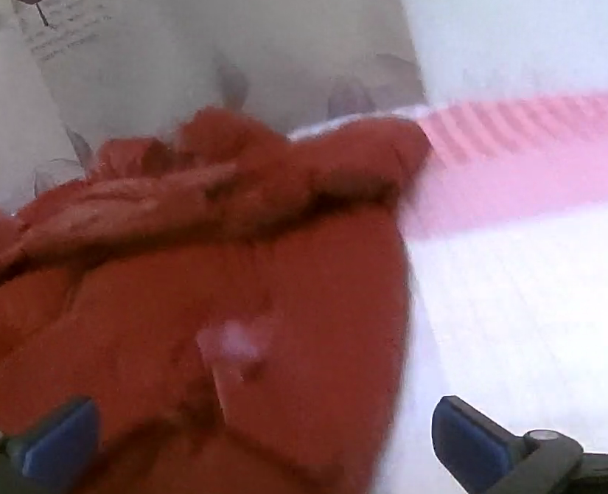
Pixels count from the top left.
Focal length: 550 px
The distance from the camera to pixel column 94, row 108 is 73 centimeters.
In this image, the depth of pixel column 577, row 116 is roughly 54 centimeters.
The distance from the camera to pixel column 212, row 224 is 41 centimeters.
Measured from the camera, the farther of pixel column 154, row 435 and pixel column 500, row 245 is pixel column 500, row 245.
